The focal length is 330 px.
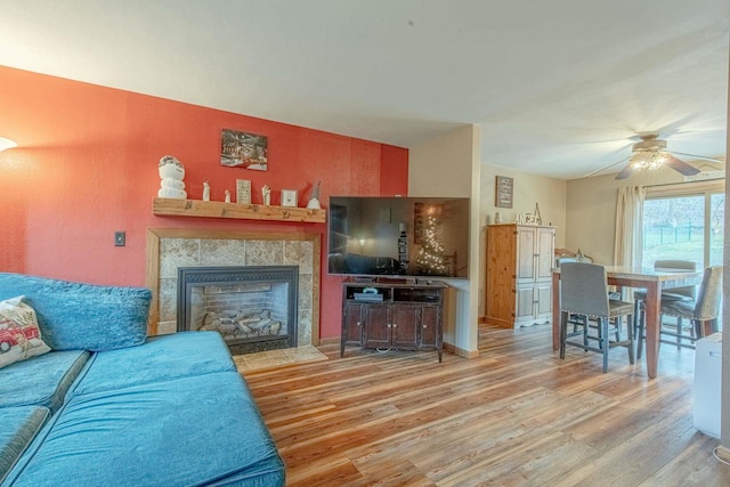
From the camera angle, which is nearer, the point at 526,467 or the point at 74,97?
the point at 526,467

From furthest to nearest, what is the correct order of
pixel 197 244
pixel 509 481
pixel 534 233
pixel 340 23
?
pixel 534 233 → pixel 197 244 → pixel 340 23 → pixel 509 481

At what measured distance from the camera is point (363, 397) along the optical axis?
2.41 meters

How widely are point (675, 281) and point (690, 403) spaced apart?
48.8 inches

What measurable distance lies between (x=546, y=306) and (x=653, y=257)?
1774 millimetres

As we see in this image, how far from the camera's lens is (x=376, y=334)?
3.23 metres

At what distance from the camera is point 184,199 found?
110 inches

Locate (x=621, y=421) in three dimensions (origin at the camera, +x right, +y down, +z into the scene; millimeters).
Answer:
(1658, 1152, 2129)

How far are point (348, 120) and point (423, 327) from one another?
2188mm

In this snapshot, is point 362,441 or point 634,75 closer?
point 362,441

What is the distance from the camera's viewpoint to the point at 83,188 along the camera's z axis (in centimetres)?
262

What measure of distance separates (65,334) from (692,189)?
22.5 feet

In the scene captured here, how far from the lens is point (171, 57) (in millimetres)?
2246

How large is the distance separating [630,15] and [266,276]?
3.26 metres

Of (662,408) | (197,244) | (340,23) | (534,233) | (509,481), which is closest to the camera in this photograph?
(509,481)

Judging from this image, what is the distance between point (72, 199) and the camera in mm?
2576

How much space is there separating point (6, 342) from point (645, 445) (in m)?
3.48

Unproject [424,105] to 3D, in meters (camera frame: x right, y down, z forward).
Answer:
(0.53, -1.23, 2.92)

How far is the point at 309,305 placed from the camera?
11.6 feet

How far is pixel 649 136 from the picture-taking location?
139 inches

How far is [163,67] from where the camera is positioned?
2.38m

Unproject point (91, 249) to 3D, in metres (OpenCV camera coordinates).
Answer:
(-2.19, 0.05, 2.64)

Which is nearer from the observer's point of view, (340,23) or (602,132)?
(340,23)
